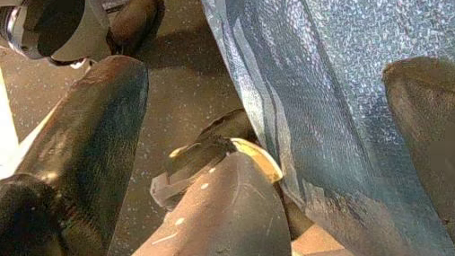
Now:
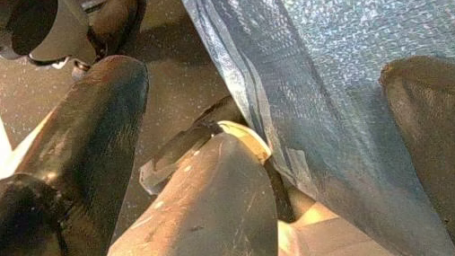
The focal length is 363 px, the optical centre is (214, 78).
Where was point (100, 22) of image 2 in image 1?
[118, 25]
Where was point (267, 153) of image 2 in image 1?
[279, 175]
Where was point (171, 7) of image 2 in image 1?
[189, 16]
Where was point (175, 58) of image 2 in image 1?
[189, 67]
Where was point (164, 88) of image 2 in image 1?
[175, 95]
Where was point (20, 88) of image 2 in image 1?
[32, 81]
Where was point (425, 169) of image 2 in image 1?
on the gripper
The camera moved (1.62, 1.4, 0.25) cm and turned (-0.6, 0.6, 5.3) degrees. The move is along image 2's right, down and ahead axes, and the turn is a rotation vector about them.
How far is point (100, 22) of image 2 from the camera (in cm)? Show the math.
Same point in image 1: (118, 25)
Lens distortion: small
Corrected for the turn = (118, 25) rotated by (0.6, -0.6, -5.3) degrees = (109, 30)
Parallax in x = 109 − 100 = 9 px, too small to triangulate
Depth by eye ≈ 67.7 cm
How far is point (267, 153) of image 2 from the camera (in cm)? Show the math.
Same point in image 1: (279, 175)
Lens distortion: small
Corrected for the turn = (279, 175) rotated by (0.6, -0.6, -5.3) degrees = (283, 165)
Parallax in x = 283 − 267 = 16 px
Pixels from centre = 283 − 214 = 69 px
Depth = (focal length × move right − pixels from centre × move ahead) ÷ parallax = (363 × 1.62 − 69 × 0.25) ÷ 16 = (588.06 − 17.25) ÷ 16 = 570.81 ÷ 16 = 35.7 cm
